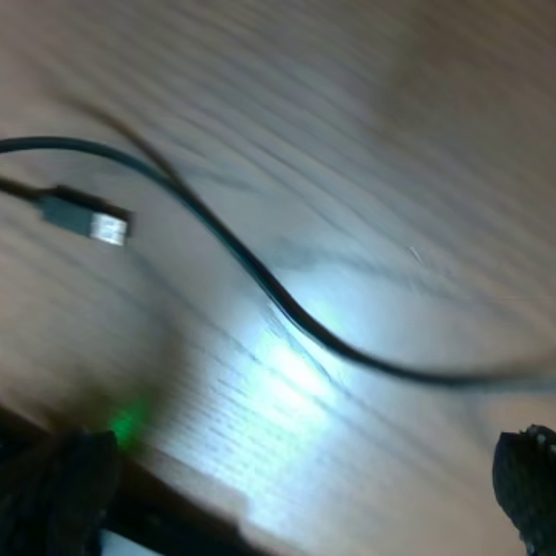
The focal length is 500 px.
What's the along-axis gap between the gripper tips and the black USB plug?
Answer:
About 14.1 cm
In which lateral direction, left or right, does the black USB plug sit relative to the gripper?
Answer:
Left
